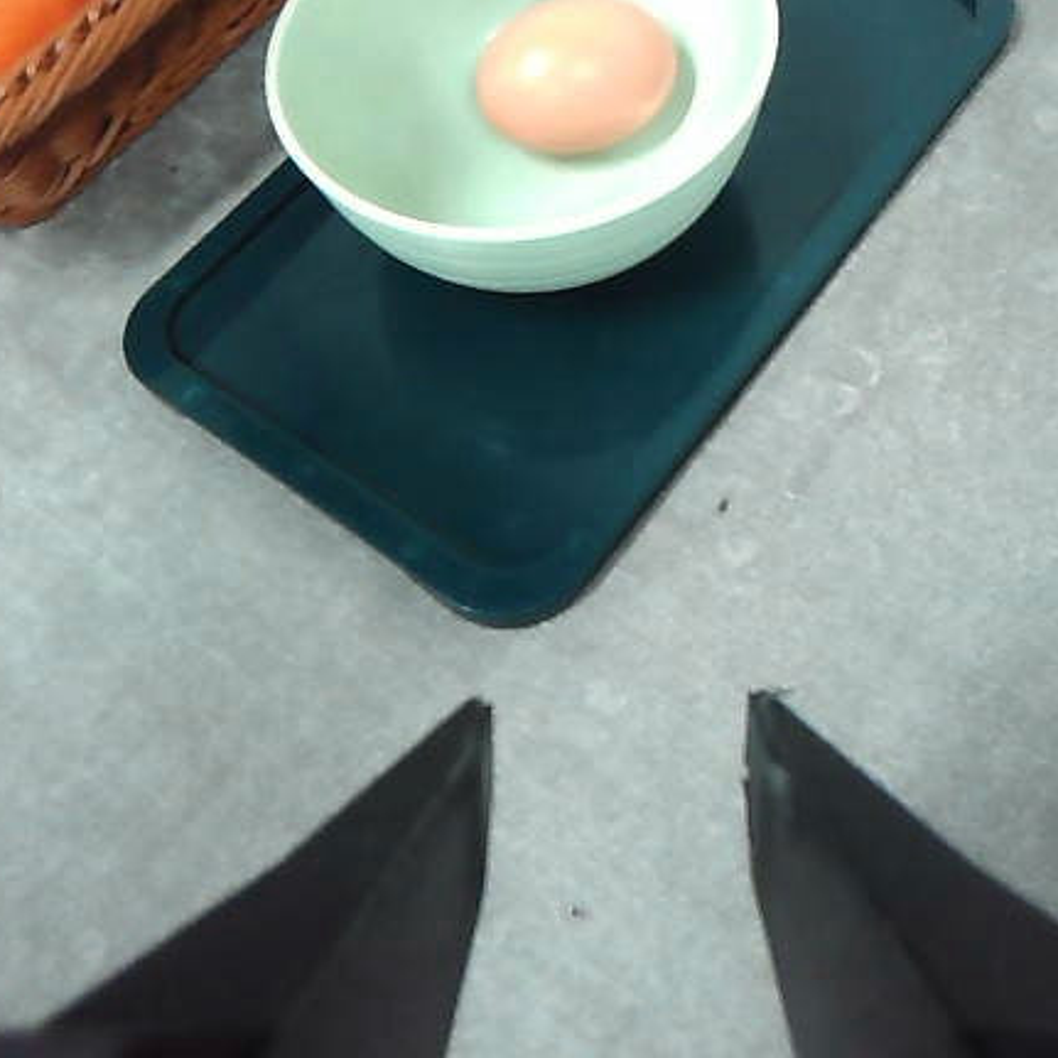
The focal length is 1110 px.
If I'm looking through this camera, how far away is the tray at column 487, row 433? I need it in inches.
The camera sees the tray at column 487, row 433 at a depth of 12.1in.
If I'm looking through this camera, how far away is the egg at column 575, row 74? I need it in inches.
The camera sees the egg at column 575, row 74 at a depth of 12.3in.
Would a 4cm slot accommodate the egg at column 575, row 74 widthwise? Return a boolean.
False
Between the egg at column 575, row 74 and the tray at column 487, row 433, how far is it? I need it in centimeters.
The direct distance between the tray at column 487, row 433 and the egg at column 575, row 74 works out to 10.3cm.
